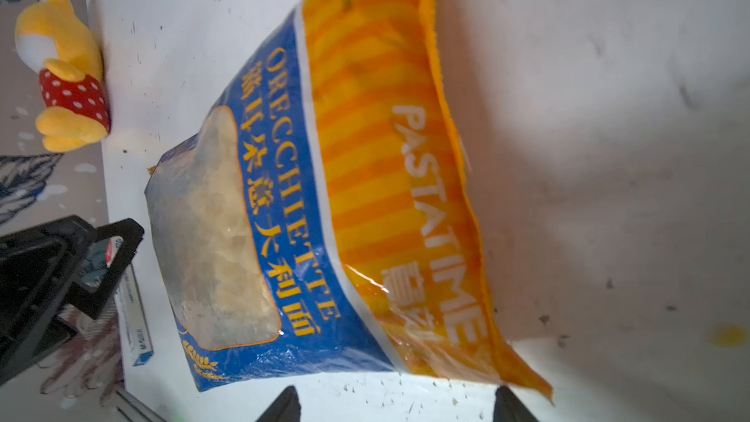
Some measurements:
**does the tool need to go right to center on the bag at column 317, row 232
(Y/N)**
N

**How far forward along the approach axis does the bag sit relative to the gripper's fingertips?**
That'd be 3.6 centimetres.

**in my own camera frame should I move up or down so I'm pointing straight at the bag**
Head up to aim at the bag.

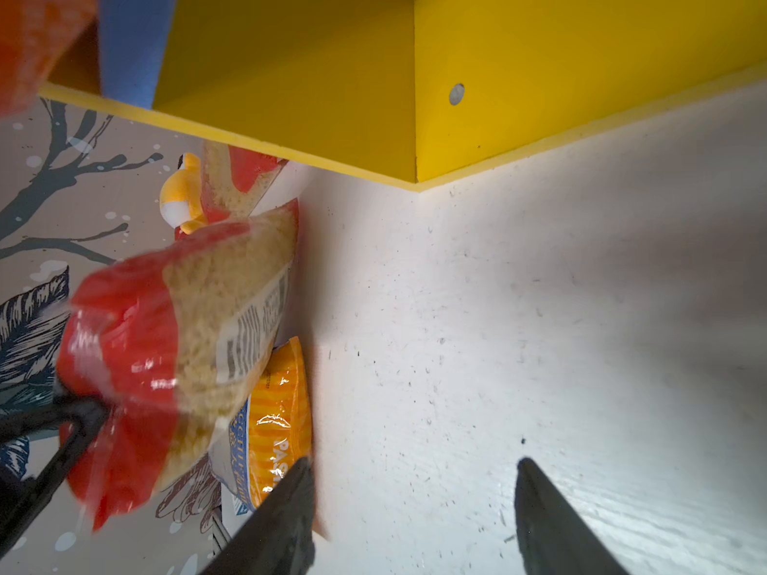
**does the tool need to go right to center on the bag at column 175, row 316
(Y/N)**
N

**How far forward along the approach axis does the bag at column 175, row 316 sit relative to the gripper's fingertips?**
That'd be 11.2 centimetres.

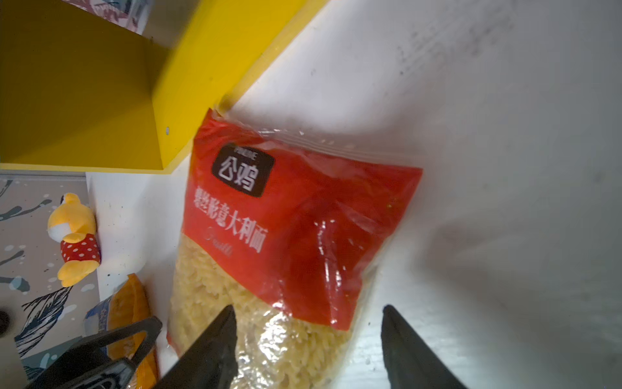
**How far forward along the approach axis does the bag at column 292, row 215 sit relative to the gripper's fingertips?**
That'd be 3.6 centimetres.

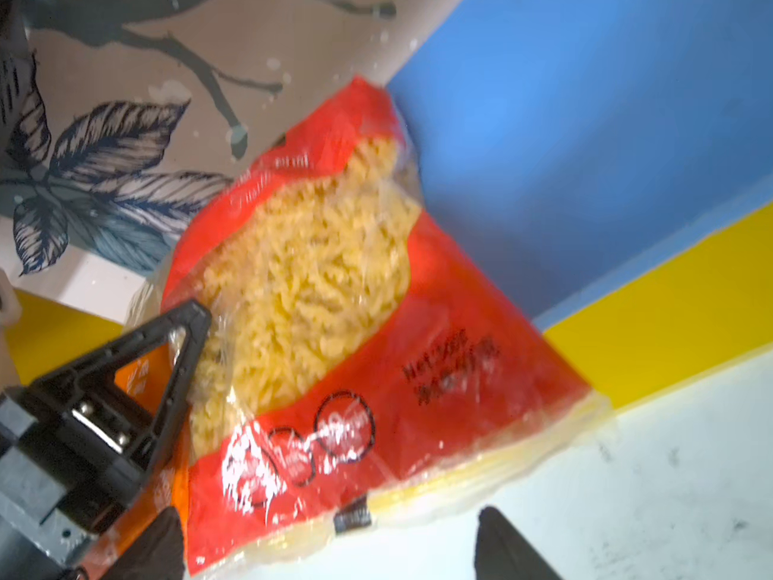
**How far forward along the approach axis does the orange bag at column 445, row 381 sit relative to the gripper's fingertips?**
That'd be 3.4 centimetres.

